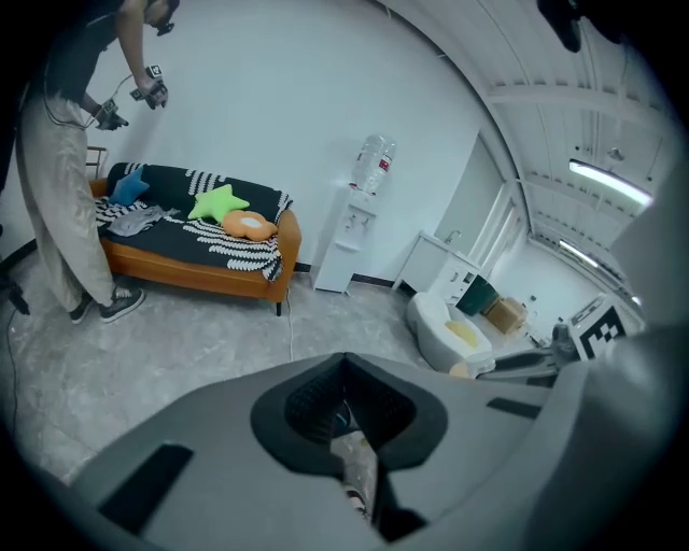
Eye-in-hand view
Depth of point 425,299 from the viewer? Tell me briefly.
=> The depth of point 425,299 is 141 cm.
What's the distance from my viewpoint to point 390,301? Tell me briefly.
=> The depth of point 390,301 is 168 cm.
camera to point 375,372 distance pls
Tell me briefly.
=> Point 375,372 has a depth from the camera of 8 cm.
